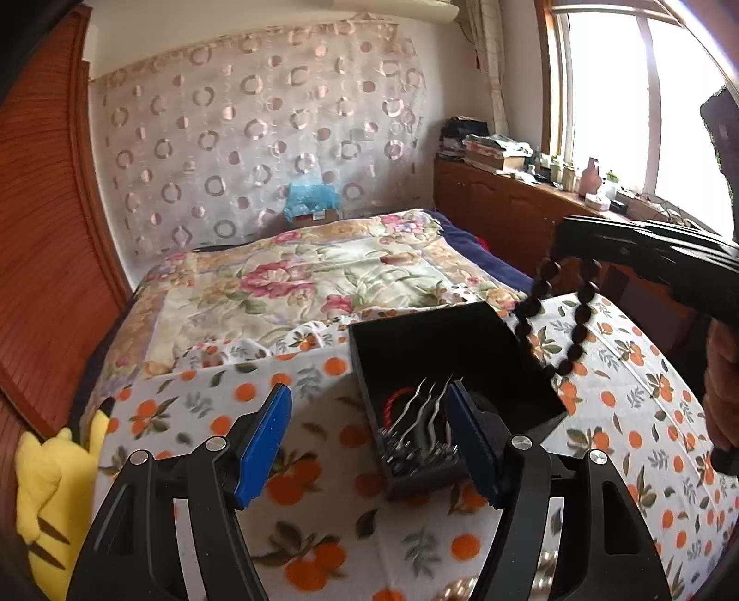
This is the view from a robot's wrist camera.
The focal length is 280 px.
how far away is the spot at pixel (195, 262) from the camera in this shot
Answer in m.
1.06 metres
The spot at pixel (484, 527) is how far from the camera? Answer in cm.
14 centimetres
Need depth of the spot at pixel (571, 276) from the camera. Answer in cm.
115 centimetres
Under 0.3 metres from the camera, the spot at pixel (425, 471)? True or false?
true
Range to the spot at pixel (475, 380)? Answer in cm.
23 centimetres
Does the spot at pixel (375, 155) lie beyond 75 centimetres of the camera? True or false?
true
